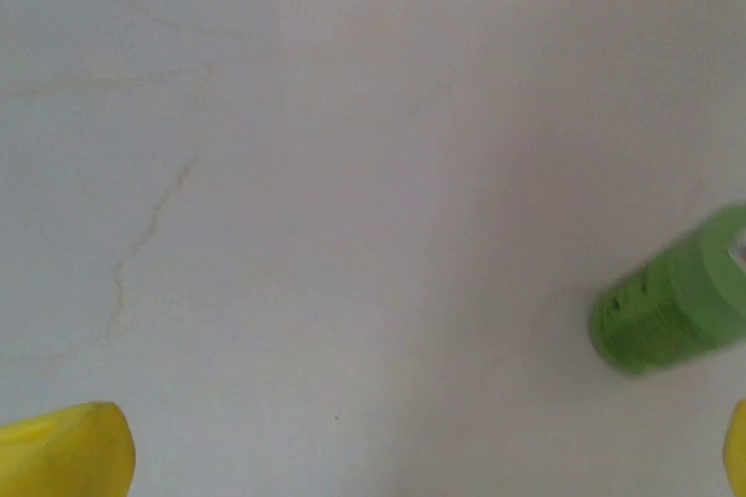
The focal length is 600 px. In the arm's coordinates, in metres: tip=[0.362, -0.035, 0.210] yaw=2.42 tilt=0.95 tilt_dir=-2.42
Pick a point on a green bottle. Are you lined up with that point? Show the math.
Green bottle: at (740, 275)
Going straight down, the gripper lands at: (355, 495)
Error right in the picture ≈ 0.133 m
Error up in the picture ≈ 0.067 m
Picture right, in the arm's axes = (cos(yaw), sin(yaw)) = (cos(2.42), sin(2.42)) = (-0.751, 0.661)
Picture up, in the arm's axes = (-sin(yaw), cos(yaw)) = (-0.661, -0.751)
Move = error right × picture right + error up × picture up = 0.133 × (-0.751, 0.661) + 0.067 × (-0.661, -0.751) = (-0.144, 0.038) m
New position = tip + move = (0.362, -0.035) + (-0.144, 0.038) = (0.218, 0.003) m
Length of the move = √((-0.144)² + 0.038²) = 0.149 m
Lined up (within 0.02 m)? 0.149 ≥ 0.02, so no
